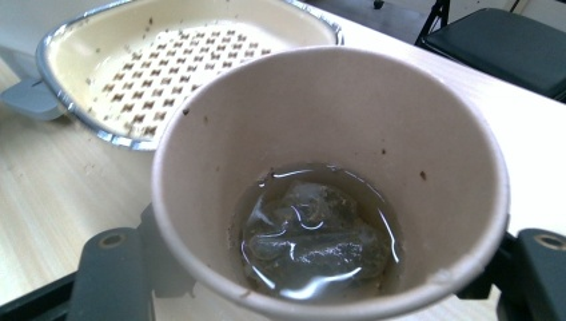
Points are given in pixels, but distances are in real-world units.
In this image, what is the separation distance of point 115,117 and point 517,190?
31.8cm

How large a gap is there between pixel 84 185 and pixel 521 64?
40.03 inches

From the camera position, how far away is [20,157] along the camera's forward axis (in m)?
0.271

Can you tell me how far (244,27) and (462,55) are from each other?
84.8 cm

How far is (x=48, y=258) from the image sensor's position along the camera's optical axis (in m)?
0.211

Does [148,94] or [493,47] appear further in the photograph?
[493,47]

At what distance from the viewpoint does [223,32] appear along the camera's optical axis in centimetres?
21.2

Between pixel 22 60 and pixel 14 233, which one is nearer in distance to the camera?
pixel 14 233

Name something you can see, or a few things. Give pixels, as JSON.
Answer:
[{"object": "paper cup", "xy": [330, 181]}]

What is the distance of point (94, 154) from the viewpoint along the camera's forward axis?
0.273 metres

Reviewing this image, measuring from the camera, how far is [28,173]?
0.852 feet

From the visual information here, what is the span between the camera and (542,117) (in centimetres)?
31.4

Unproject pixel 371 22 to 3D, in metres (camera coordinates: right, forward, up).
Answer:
(0.523, 1.691, 0.808)

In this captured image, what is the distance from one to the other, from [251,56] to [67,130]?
225 mm

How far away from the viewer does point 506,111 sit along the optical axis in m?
0.318

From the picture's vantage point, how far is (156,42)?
0.203 meters

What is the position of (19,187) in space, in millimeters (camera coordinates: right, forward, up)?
(-228, 250, -24)

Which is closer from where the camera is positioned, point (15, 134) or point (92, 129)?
point (92, 129)
